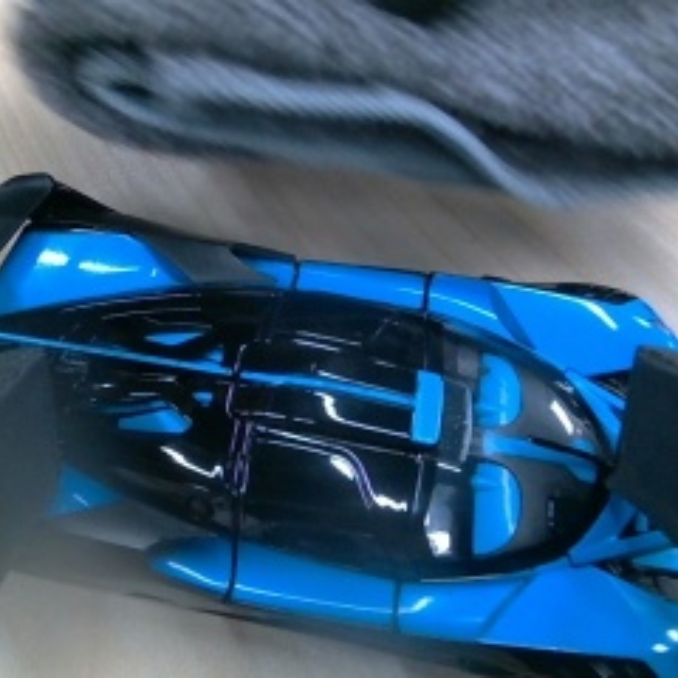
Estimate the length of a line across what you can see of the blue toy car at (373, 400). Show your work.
Actual size ≈ 6.1 cm
Endpoints: (332, 624), (397, 271)
Size in the image = sqrt((397 - 332)^2 + (624 - 271)^2) = 359 px
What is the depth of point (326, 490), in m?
0.089
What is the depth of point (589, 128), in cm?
10.6
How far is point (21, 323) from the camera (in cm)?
10.7
